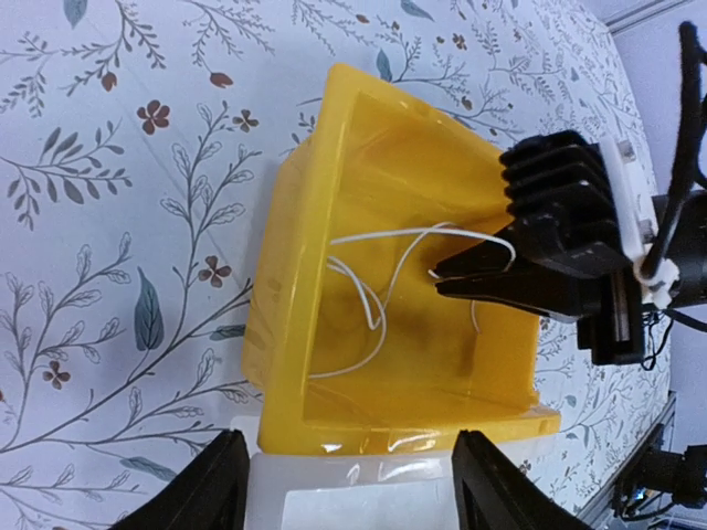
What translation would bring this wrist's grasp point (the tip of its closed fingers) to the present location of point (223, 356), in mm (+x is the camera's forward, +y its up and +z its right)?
(66, 9, -57)

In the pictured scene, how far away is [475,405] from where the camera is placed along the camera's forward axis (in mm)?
174

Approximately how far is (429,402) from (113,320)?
148 mm

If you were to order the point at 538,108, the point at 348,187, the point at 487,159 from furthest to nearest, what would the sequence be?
the point at 538,108
the point at 348,187
the point at 487,159

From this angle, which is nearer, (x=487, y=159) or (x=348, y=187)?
(x=487, y=159)

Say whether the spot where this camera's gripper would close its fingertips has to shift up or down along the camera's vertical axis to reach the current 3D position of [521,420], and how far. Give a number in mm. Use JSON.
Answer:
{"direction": "down", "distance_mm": 20}

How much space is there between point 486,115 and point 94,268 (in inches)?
10.77

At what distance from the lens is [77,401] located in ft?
0.410

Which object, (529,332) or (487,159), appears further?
(529,332)

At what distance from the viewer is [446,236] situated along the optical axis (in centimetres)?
21.9

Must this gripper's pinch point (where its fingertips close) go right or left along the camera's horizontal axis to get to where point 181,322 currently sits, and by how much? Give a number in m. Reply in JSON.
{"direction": "left", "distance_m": 0.074}

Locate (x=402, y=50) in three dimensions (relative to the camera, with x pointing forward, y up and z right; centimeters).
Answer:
(22.8, 14.3, 3.6)

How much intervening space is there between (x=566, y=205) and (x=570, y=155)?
13 mm

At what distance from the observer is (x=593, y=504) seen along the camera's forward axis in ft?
1.059

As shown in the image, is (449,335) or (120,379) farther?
(449,335)

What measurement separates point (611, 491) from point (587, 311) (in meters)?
0.431

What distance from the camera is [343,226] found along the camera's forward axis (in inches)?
7.40

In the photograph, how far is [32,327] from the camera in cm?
11.9

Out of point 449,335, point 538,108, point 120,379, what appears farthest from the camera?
point 538,108

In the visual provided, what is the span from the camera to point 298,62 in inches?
7.49

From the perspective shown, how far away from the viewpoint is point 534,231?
0.085 m

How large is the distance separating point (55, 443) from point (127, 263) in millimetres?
90

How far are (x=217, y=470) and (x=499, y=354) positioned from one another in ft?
0.607

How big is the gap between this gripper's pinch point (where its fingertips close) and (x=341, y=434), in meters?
0.007

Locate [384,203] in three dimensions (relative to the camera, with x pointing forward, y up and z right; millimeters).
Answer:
(197, 30, 18)

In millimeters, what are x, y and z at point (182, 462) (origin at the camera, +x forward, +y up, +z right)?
(143, -92, -76)

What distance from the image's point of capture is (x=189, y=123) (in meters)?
0.160
